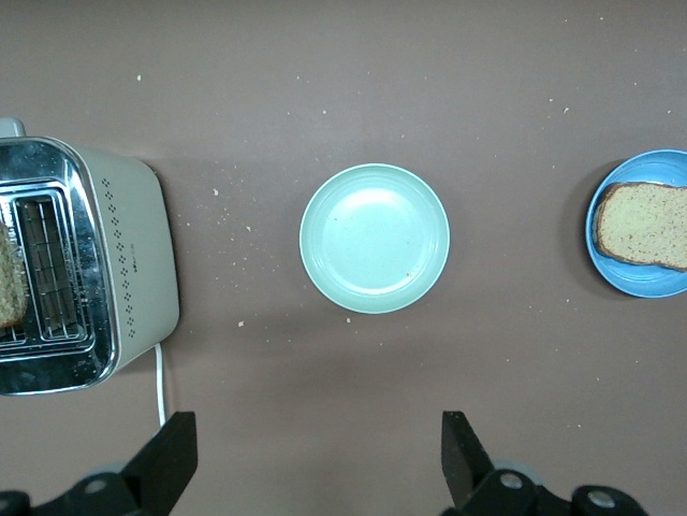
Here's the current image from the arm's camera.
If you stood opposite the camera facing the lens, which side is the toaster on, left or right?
right

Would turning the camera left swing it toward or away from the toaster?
toward

